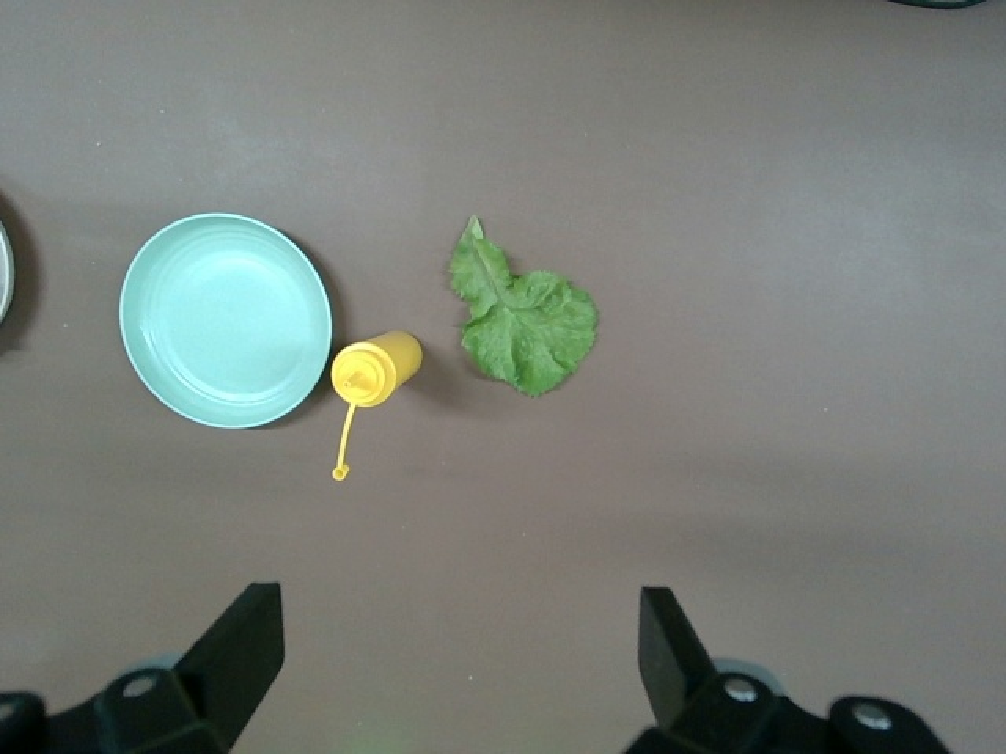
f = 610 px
Imagine someone sliding the green lettuce leaf over to the yellow squeeze bottle. Right or left, in the image?
left
From the camera's view, to reach the mint green plate at pixel (225,313), which way must the green lettuce leaf travel horizontally?
left
Does the mint green plate at pixel (225,313) span less than 3.1 inches in width?
no
